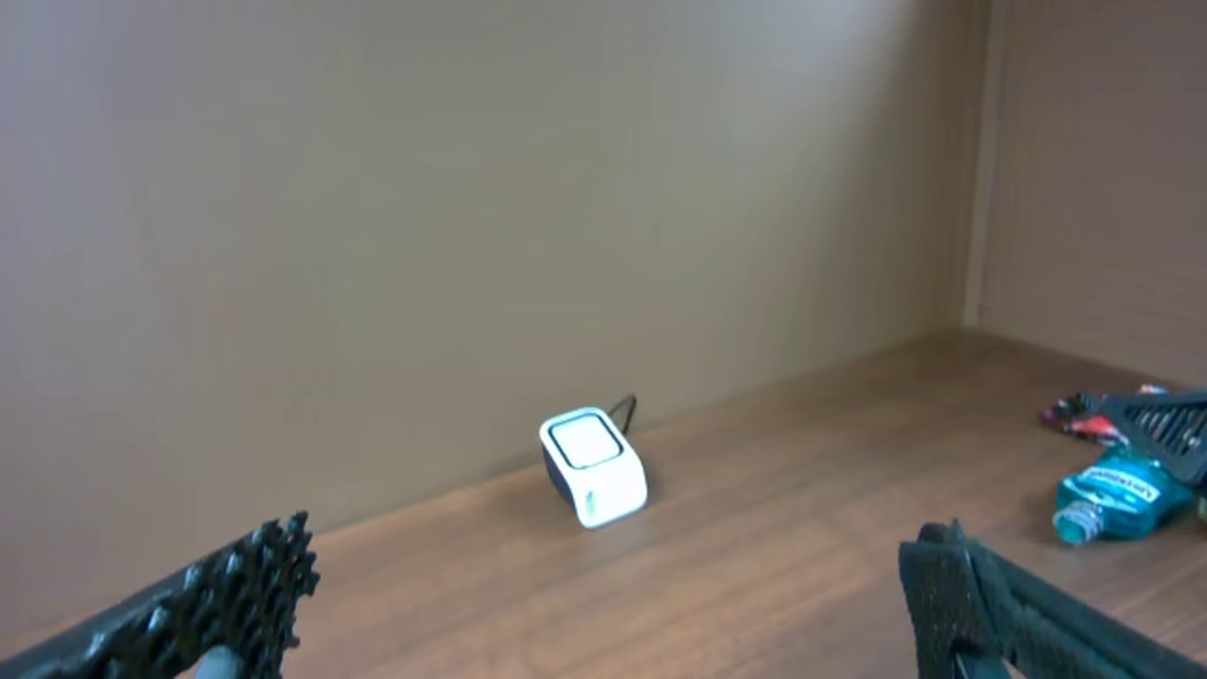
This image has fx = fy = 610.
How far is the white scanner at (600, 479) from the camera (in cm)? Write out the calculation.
Real size ≈ 14.0 cm
Opposite edges: (568, 414), (619, 517)
Apparent size = √((619 − 568)² + (517 − 414)²) = 115 px
Distance from the camera = focal length × real size / apparent size = 610 × 14.0 / 115 = 74.3 cm
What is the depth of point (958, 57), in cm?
95.6
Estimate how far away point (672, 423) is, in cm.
90.4
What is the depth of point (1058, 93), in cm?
89.3
